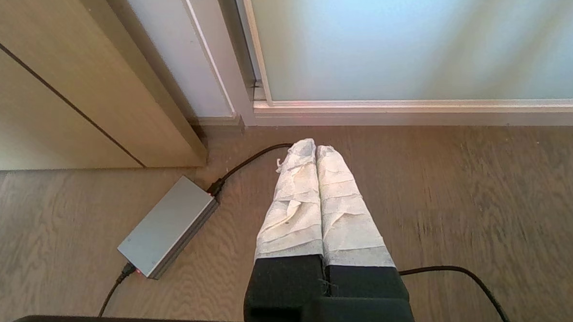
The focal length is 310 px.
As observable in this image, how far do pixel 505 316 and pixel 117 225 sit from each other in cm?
84.8

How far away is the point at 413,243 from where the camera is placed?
2.182 ft

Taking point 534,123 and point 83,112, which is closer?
point 83,112

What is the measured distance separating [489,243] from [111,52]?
2.531 feet

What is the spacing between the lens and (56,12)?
0.36 m

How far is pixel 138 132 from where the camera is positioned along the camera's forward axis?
0.60 m

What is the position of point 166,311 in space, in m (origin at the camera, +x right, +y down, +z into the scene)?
(-0.249, 0.313, 0.638)

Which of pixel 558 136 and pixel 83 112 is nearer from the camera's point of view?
pixel 83 112

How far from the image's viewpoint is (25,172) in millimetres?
818

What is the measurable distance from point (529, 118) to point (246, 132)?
0.68 m

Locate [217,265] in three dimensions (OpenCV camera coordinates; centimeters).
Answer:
(-14.8, 22.7, 67.0)

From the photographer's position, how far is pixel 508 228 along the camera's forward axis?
2.174 feet

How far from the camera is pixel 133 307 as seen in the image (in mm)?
649

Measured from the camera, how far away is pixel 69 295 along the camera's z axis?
676 mm

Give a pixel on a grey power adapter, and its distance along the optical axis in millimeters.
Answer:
(167, 227), 657 millimeters

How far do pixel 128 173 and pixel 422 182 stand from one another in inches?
28.38

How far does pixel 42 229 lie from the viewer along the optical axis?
749mm
